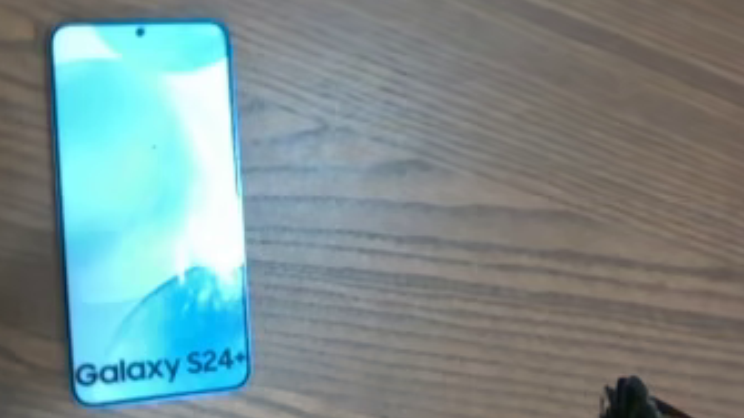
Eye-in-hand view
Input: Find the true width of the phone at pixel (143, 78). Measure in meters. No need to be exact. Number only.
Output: 0.07
